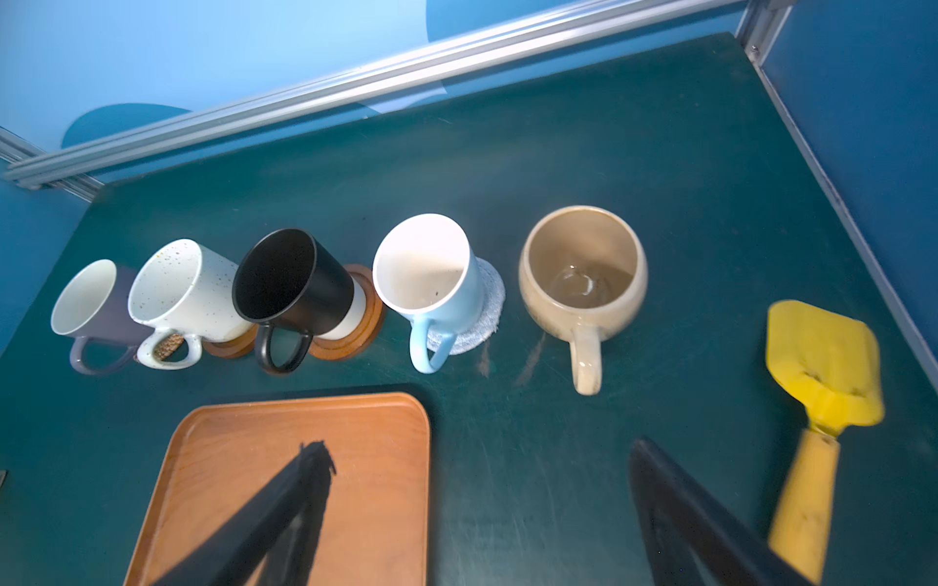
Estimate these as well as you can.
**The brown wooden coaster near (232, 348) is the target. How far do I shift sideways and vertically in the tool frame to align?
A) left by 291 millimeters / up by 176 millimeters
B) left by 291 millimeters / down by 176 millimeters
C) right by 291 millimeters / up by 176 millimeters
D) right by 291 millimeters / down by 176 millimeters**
B)

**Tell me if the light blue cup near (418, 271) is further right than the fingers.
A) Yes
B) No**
B)

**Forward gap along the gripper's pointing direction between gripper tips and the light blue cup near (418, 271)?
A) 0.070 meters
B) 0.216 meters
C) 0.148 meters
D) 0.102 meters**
B)

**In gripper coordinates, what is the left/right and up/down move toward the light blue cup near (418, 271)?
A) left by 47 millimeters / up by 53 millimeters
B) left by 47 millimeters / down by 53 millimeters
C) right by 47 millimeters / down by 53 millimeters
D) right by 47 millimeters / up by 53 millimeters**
B)

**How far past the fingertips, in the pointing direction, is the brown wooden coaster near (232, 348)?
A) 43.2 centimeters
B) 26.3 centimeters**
B)

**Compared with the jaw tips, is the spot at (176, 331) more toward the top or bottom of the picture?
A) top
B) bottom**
A)

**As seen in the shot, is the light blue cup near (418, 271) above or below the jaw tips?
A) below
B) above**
B)

